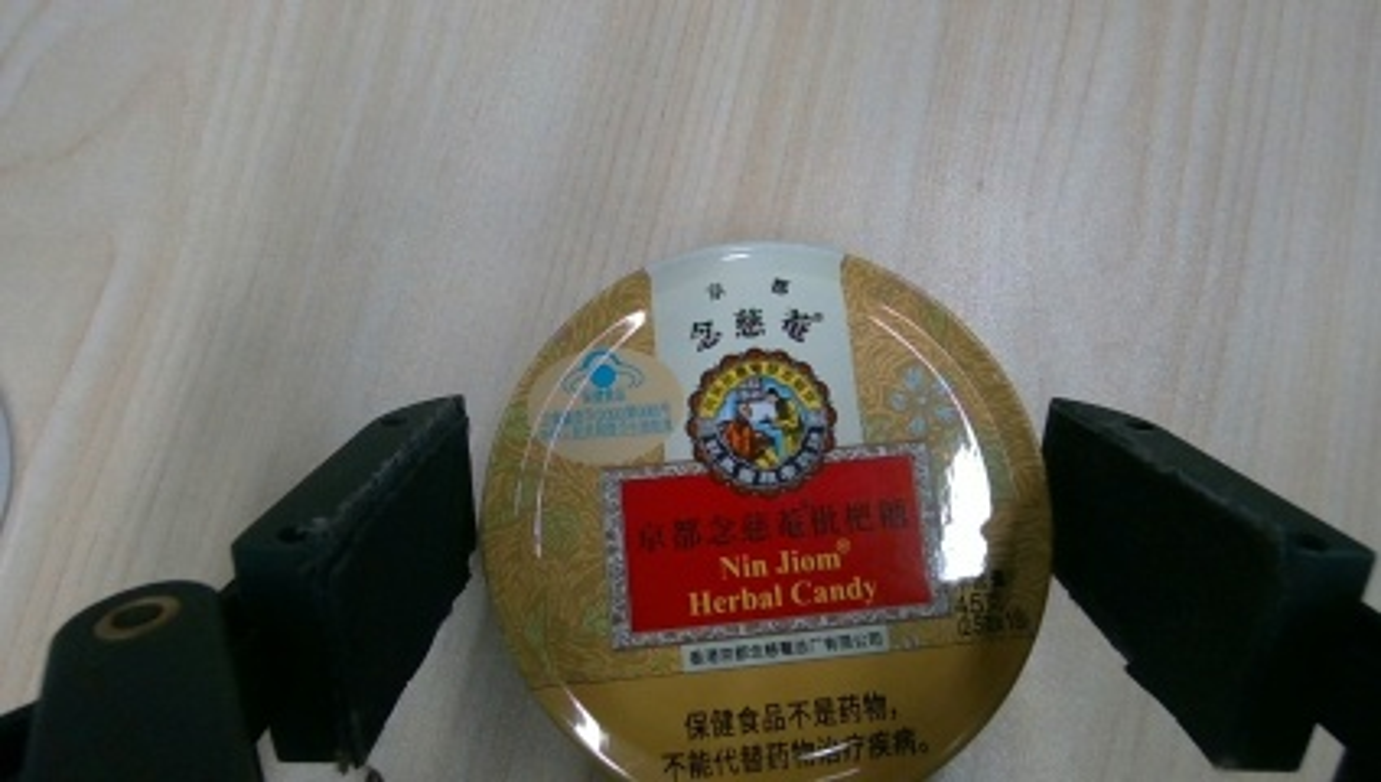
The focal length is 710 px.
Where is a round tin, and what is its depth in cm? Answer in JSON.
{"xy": [763, 529], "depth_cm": 8.7}
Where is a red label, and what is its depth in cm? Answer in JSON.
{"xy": [809, 552], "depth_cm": 8.6}
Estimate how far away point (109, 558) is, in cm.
10.6
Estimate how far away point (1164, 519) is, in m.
0.072
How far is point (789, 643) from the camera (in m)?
0.084
